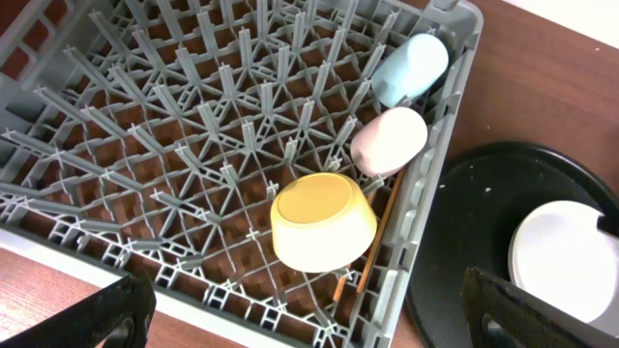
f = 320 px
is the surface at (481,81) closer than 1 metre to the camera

yes

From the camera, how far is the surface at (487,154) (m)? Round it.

0.46 metres

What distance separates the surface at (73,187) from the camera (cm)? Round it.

38 centimetres

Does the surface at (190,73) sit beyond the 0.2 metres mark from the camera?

yes

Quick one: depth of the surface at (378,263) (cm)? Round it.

39 centimetres

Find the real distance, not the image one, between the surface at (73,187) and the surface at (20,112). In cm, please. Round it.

11 centimetres

